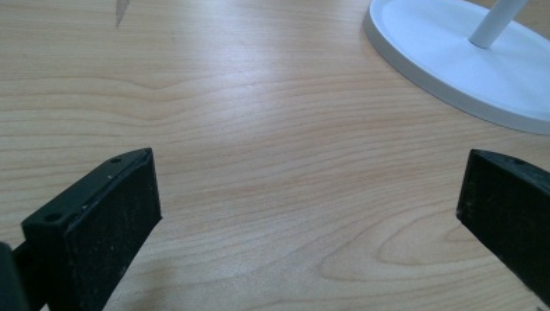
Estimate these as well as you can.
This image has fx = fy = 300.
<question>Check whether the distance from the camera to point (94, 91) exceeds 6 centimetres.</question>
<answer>yes</answer>
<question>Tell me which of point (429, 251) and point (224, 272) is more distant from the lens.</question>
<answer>point (429, 251)</answer>
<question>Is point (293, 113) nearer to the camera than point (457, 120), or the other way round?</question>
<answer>point (293, 113)</answer>
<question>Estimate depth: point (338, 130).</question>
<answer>about 17.5 centimetres</answer>
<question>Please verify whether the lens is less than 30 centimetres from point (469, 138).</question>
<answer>yes</answer>
